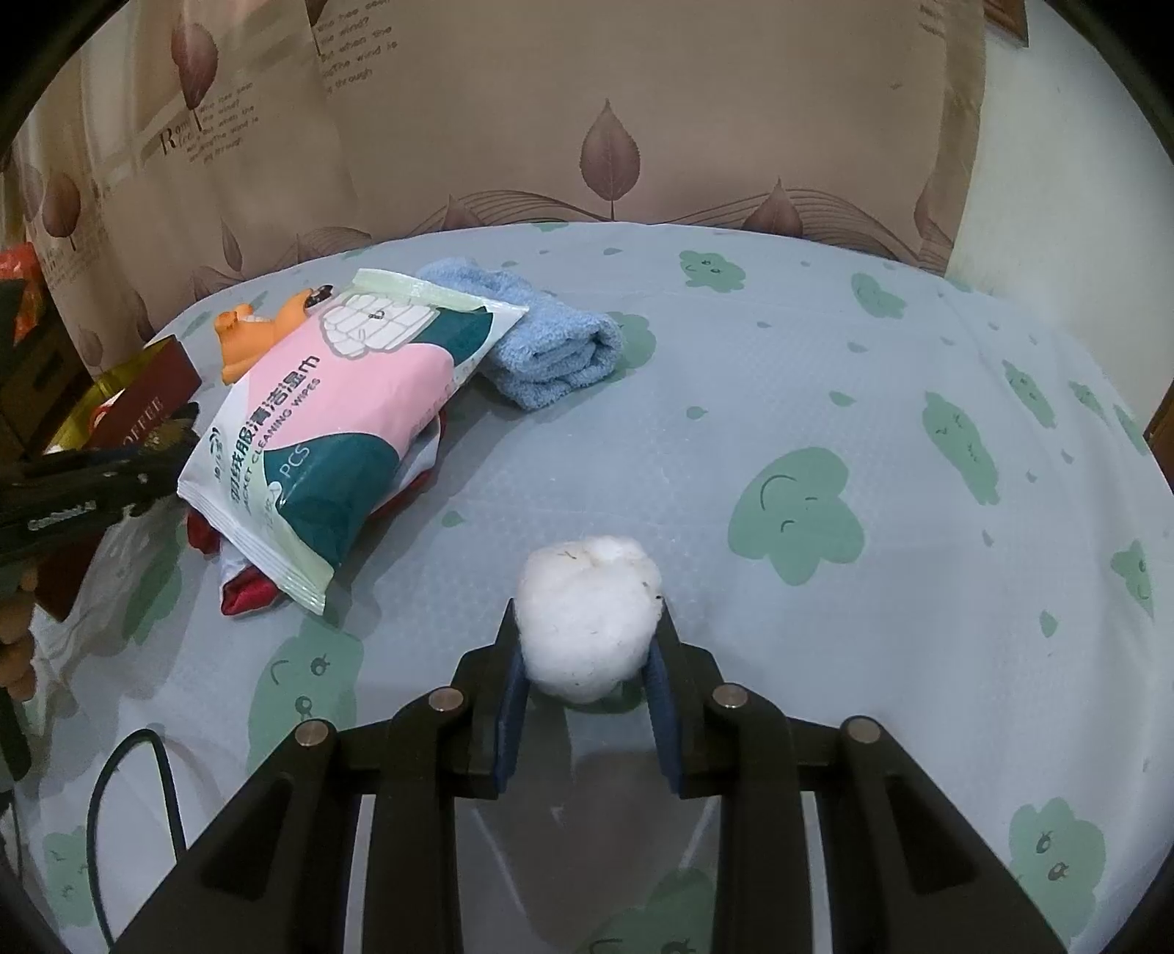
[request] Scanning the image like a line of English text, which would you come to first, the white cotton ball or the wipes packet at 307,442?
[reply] the wipes packet
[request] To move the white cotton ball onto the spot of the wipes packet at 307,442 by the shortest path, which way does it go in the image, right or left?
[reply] left
